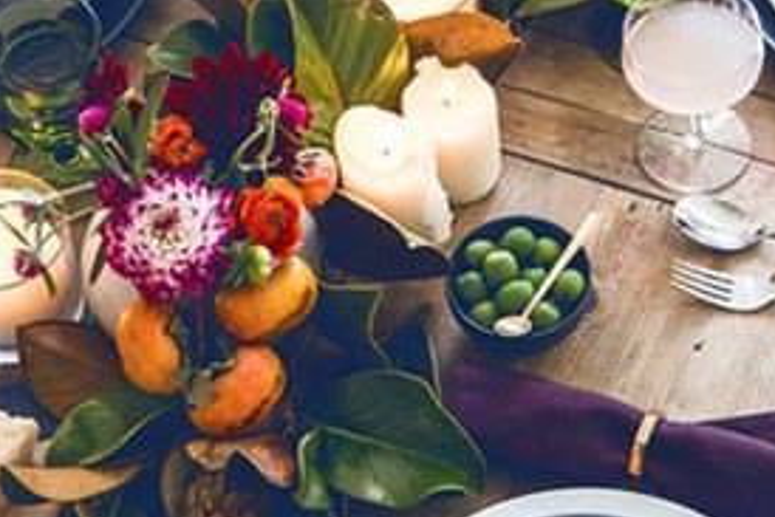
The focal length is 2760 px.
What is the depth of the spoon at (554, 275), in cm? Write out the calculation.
Opposite edges: (600, 224), (504, 338)
Actual size across the line of sight ≈ 9.9 cm
Size in the image = √((600 − 504)² + (338 − 224)²) = 149 px
Depth = focal length × actual size ÷ size in the image = 2760 × 9.9 ÷ 149 = 183.4 cm
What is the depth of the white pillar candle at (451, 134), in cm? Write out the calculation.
Opposite edges: (420, 59), (493, 192)
Actual size across the line of sight ≈ 10.4 cm
Size in the image = √((493 − 420)² + (192 − 59)²) = 152 px
Depth = focal length × actual size ÷ size in the image = 2760 × 10.4 ÷ 152 = 188.8 cm
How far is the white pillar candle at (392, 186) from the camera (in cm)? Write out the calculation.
Opposite edges: (333, 138), (452, 214)
Actual size across the line of sight ≈ 9.3 cm
Size in the image = √((452 − 333)² + (214 − 138)²) = 141 px
Depth = focal length × actual size ÷ size in the image = 2760 × 9.3 ÷ 141 = 182.0 cm
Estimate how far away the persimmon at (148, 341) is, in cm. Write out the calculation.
Opposite edges: (134, 299), (160, 396)
Actual size across the line of sight ≈ 6.4 cm
Size in the image = √((160 − 134)² + (396 − 299)²) = 100 px
Depth = focal length × actual size ÷ size in the image = 2760 × 6.4 ÷ 100 = 176.6 cm
